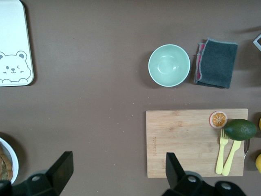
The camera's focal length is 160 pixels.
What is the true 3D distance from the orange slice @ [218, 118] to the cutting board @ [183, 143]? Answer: 13.6 cm.
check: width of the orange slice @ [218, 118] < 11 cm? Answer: Yes.
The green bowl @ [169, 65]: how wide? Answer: 12.0 cm.
